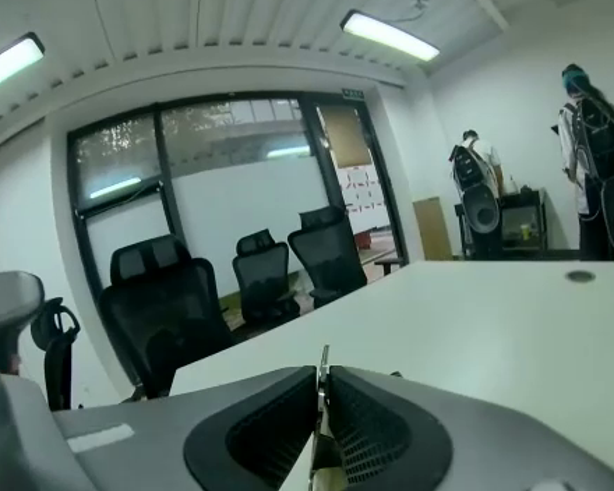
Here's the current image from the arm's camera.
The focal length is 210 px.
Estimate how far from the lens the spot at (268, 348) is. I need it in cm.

39.9 cm

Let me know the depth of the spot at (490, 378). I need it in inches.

6.2 in

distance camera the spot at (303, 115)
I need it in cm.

227.9 cm

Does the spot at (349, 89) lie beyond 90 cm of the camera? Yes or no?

yes

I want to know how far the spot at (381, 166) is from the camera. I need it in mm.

2619 mm

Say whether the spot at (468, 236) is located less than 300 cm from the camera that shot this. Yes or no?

yes

